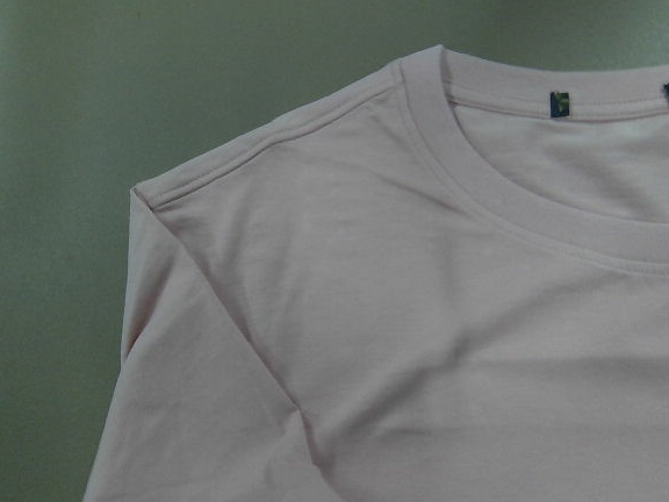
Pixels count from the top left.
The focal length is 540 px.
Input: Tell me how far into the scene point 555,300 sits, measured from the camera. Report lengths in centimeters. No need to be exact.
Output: 21 cm
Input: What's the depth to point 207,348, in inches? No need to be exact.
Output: 9 in
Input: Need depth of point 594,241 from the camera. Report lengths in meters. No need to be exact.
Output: 0.22 m
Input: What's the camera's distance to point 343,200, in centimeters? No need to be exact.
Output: 24 cm
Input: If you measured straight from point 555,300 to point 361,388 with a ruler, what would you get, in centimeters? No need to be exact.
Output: 8 cm
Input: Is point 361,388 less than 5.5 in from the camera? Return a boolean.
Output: false
